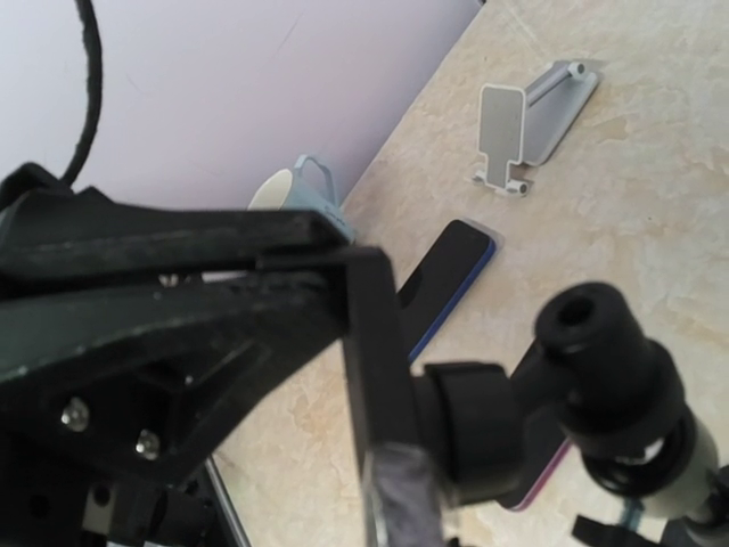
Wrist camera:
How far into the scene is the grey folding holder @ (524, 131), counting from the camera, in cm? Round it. 54 cm.
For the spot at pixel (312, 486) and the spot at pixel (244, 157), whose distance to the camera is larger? The spot at pixel (244, 157).
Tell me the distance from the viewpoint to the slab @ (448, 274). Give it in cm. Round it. 52 cm.
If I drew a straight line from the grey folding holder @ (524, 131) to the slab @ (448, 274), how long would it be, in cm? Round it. 16 cm.
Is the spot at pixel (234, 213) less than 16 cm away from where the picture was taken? Yes.
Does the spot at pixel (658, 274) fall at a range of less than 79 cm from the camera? Yes.
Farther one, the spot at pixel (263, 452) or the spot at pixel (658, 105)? The spot at pixel (263, 452).
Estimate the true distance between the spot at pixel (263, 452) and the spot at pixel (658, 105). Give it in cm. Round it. 51 cm.
